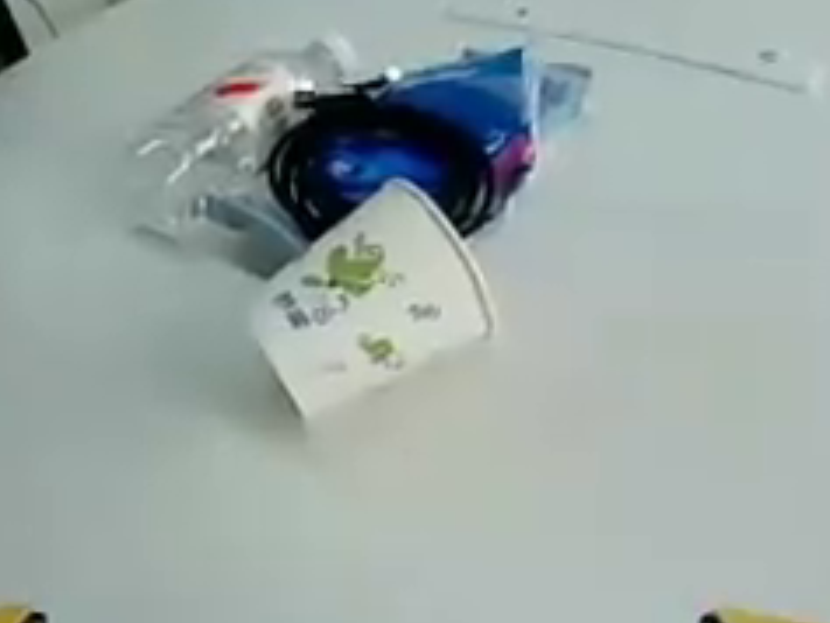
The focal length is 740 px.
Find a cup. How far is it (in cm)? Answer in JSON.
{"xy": [379, 299], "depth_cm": 26.1}
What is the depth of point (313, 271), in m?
0.268
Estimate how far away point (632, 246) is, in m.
0.327
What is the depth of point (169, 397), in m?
0.317
